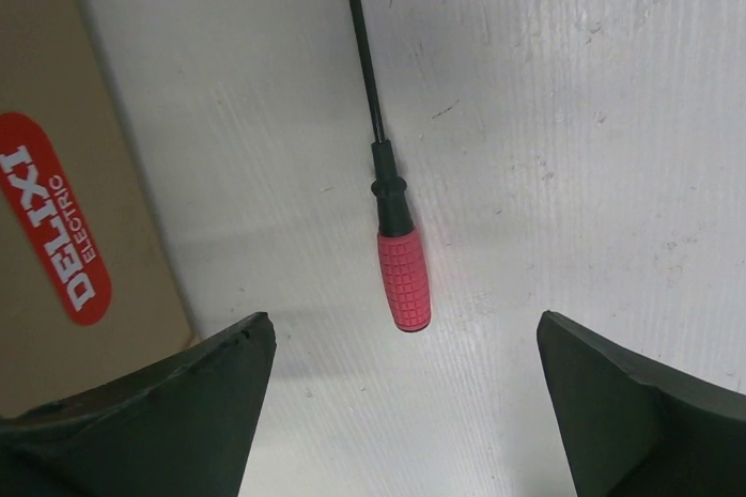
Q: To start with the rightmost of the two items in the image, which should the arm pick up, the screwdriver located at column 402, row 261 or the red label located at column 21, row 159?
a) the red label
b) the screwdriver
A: b
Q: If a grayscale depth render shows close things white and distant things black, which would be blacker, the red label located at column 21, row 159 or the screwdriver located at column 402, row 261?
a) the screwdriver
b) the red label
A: a
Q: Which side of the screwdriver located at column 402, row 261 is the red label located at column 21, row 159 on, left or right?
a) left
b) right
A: a
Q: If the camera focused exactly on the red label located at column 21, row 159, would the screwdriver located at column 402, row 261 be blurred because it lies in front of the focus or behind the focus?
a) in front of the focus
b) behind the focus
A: b
